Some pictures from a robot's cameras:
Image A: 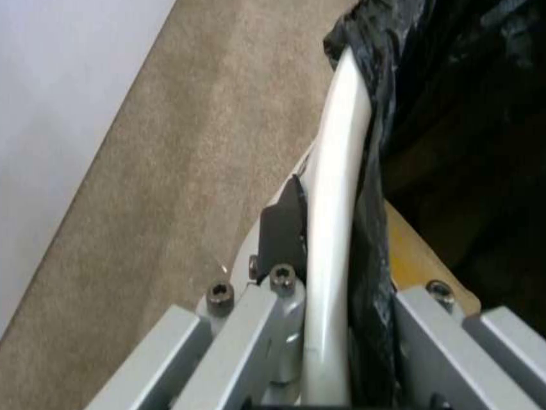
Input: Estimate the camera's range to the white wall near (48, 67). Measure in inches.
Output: 13.9 inches
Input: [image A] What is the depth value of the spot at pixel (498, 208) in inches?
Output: 7.9 inches
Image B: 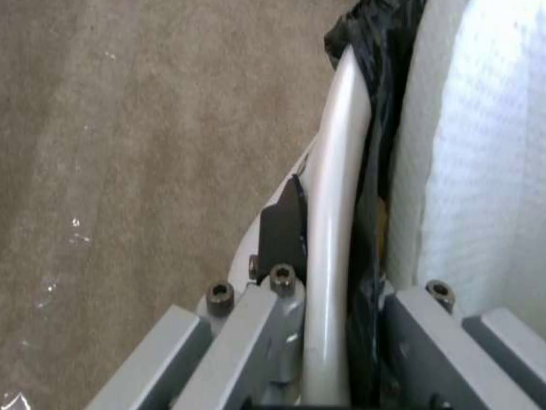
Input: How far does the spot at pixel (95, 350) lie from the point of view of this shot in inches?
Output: 17.3 inches
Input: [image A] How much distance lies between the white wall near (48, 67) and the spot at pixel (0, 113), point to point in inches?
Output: 2.8 inches
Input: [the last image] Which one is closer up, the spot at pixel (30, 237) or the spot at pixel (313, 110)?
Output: The spot at pixel (30, 237)
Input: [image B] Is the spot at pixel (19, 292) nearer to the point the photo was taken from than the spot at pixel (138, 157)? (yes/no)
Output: Yes
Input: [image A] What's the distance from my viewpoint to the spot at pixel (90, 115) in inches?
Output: 18.7 inches
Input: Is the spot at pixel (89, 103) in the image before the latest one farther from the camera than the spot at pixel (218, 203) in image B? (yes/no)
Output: No
